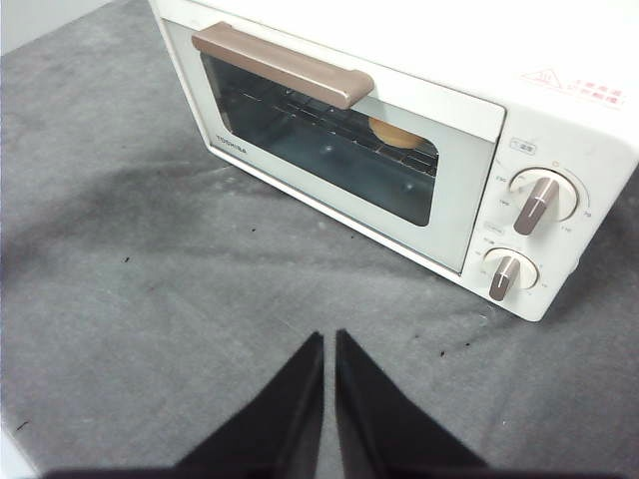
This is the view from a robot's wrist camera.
[request] Please tell me the depth of the beige handle near x=337, y=87 as seen from the camera. (in inches) Leave out the unit.
[reply] 10.4
[request] What would you say the width of the beige handle near x=337, y=87 is in inches? Leave out the unit.
[reply] 0.9
